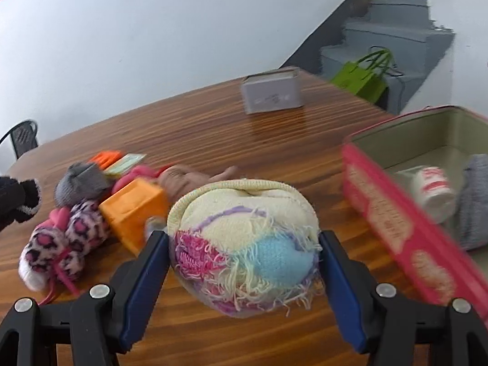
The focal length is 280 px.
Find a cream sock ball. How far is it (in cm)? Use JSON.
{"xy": [242, 248], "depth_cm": 9.3}
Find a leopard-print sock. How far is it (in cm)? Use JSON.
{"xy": [65, 246], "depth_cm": 23.7}
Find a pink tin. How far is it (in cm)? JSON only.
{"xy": [397, 217], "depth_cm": 17.6}
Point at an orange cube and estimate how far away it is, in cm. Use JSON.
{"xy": [133, 214], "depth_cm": 23.6}
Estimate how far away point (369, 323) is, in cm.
6.2
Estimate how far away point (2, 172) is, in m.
2.02
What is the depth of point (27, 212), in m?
0.17
